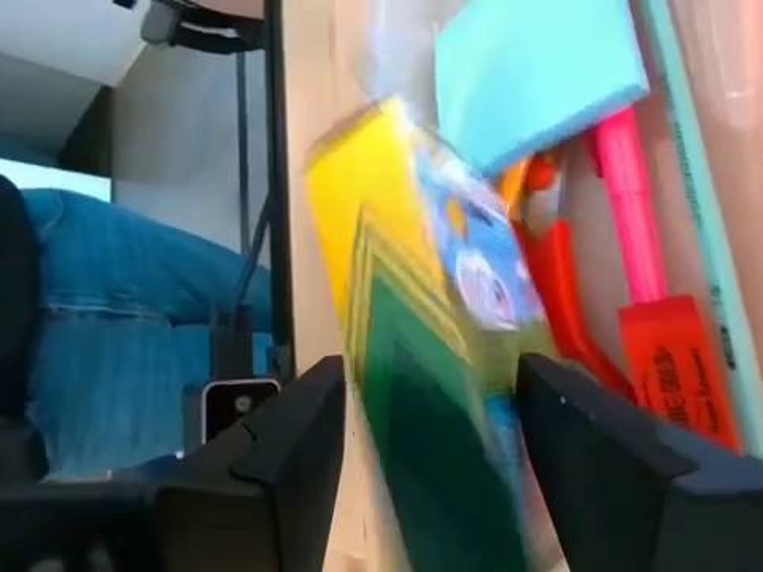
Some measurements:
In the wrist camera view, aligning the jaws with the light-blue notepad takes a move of 3.6 cm right and 6.3 cm up.
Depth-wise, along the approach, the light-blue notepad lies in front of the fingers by 7.5 cm.
